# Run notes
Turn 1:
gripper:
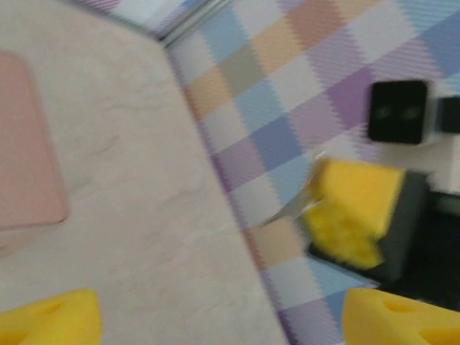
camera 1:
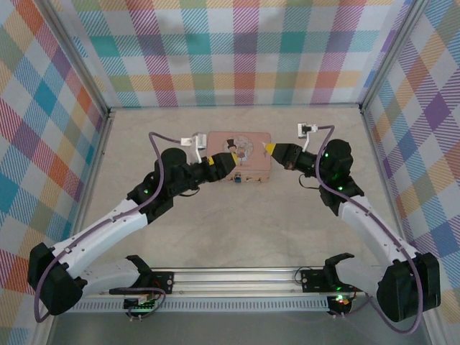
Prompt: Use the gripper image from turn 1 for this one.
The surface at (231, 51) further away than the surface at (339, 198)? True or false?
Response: True.

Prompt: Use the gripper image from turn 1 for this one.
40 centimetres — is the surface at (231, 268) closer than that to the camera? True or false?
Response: False.

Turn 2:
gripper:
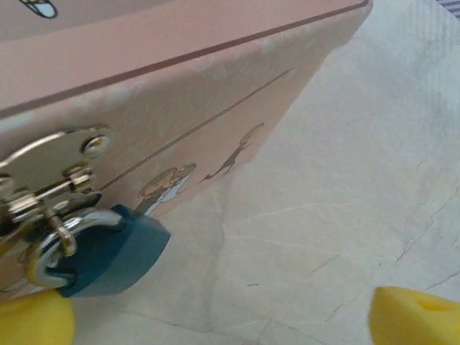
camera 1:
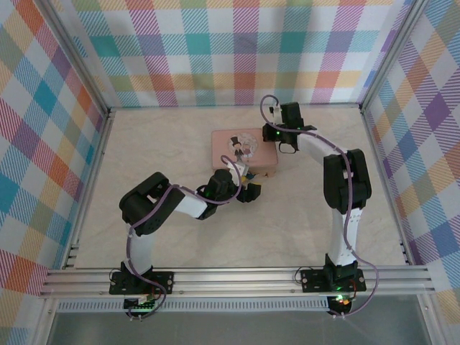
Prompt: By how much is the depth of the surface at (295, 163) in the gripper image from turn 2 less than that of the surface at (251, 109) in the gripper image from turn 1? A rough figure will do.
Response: 60 centimetres.

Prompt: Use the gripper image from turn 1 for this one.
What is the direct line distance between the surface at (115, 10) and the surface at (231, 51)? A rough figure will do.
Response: Roughly 25 centimetres.

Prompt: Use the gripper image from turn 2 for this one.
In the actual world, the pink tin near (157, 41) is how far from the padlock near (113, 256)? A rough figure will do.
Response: Roughly 5 centimetres.

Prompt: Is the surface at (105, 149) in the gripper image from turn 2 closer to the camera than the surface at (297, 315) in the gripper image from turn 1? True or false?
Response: True.

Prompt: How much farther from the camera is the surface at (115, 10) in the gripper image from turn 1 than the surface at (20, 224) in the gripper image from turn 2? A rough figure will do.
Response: 65 centimetres.

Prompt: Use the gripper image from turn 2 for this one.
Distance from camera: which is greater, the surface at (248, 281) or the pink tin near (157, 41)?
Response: The surface at (248, 281).

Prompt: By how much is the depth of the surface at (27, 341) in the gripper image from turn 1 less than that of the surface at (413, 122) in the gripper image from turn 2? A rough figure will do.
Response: 20 centimetres.

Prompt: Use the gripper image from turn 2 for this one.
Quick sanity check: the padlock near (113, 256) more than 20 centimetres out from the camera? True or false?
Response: False.

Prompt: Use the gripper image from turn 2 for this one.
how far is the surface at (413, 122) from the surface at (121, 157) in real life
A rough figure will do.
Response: Roughly 24 centimetres.

